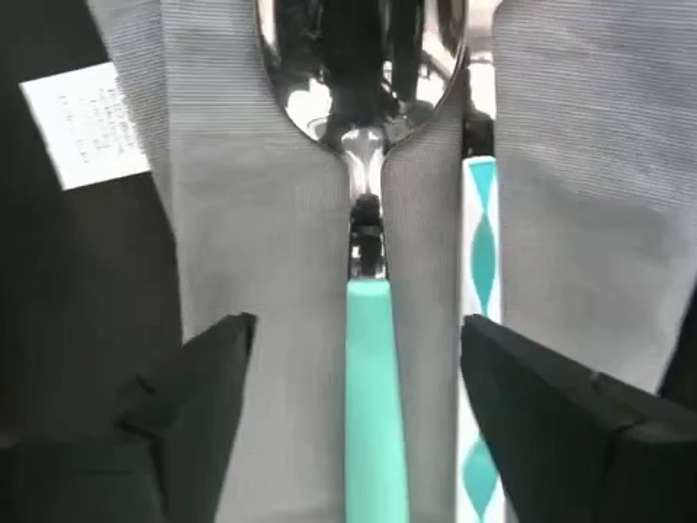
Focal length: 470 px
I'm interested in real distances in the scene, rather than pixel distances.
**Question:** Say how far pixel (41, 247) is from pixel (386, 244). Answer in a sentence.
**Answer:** The straight-line distance between pixel (41, 247) and pixel (386, 244) is 0.089 meters.

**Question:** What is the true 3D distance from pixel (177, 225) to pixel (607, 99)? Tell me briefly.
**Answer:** Straight-line distance, pixel (177, 225) to pixel (607, 99): 0.094 meters.

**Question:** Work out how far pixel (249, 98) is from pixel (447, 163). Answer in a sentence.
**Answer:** The vector from pixel (249, 98) to pixel (447, 163) has a length of 0.045 meters.

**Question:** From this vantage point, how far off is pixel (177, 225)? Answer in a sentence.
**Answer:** The distance from the camera to pixel (177, 225) is 0.105 meters.

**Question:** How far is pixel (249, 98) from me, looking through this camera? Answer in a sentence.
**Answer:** Measured from the camera, pixel (249, 98) is 0.098 meters away.

